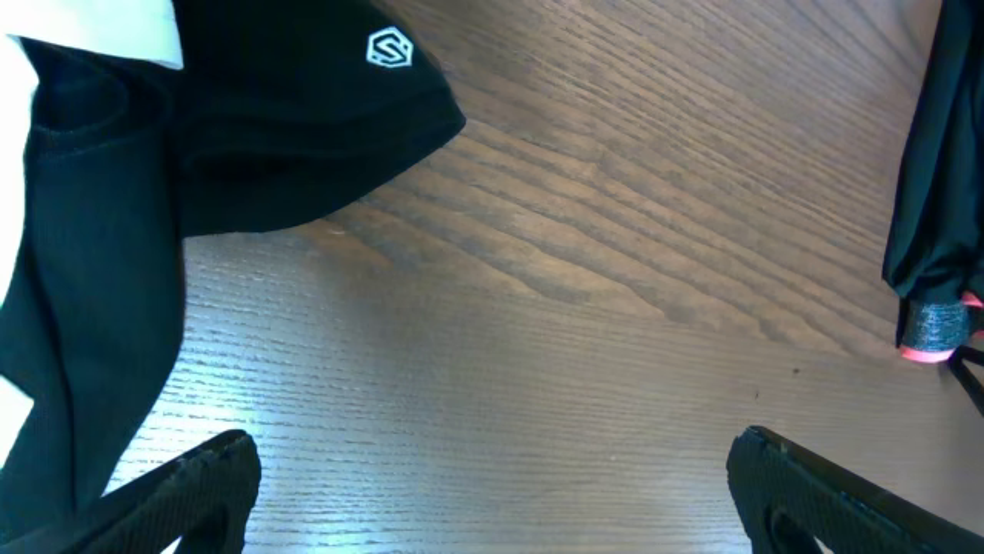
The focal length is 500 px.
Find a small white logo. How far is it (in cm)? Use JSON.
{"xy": [391, 46], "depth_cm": 19.1}
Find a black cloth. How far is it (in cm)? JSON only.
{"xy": [930, 270], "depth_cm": 36.2}
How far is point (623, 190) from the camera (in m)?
0.260
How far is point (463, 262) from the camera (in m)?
0.228
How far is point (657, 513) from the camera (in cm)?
30.2
